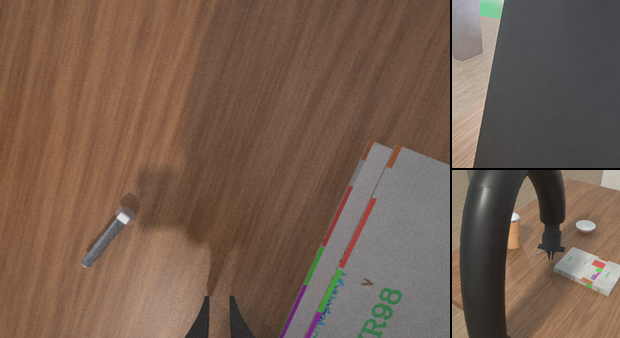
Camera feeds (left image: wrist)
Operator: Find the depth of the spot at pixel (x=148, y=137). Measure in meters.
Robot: 0.117 meters.
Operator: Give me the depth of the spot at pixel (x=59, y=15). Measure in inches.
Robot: 4.2 inches.
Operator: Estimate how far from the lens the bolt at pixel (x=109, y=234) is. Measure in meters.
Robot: 0.119 meters.
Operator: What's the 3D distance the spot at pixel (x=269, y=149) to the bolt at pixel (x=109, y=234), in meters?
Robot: 0.077 meters.
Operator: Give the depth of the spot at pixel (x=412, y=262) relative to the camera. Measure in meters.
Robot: 0.110 meters.
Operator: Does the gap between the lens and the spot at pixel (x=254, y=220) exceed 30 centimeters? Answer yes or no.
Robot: No.
